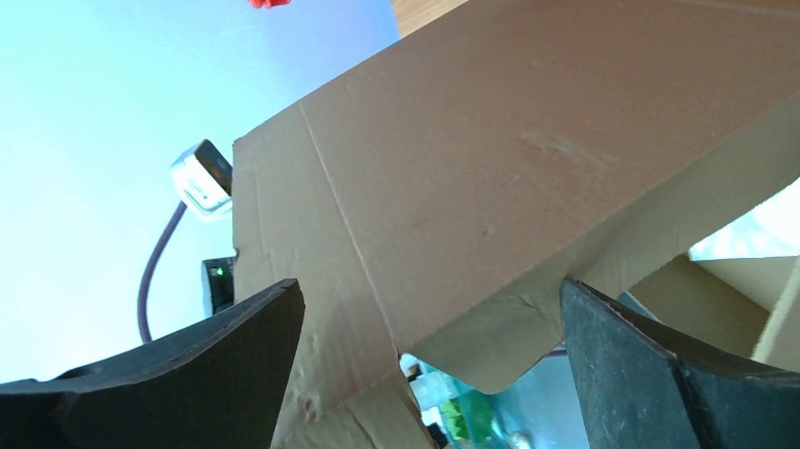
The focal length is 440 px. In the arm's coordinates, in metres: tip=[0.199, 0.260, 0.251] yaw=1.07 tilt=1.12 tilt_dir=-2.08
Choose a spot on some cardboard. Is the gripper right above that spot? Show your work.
Cardboard: at (549, 141)
Going straight down, the gripper lands at: (421, 282)
Gap right in the picture ≈ -0.023 m (as if seen from straight overhead; perspective puts the point's pixel right of the landing spot)
Gap up in the picture ≈ 0.022 m
Picture right, in the arm's axes = (cos(yaw), sin(yaw)) = (cos(1.07), sin(1.07)) = (0.480, 0.877)
Picture up, in the arm's axes = (-sin(yaw), cos(yaw)) = (-0.877, 0.480)
Move = gap right × picture right + gap up × picture up = -0.023 × (0.480, 0.877) + 0.022 × (-0.877, 0.480) = (-0.030, -0.010) m
Goal = tip + move = (0.199, 0.260) + (-0.030, -0.010) = (0.169, 0.250) m
Distance to move = √((-0.030)² + (-0.010)²) = 0.032 m
Lined up (within 0.02 m)? 0.032 ≥ 0.02, so no
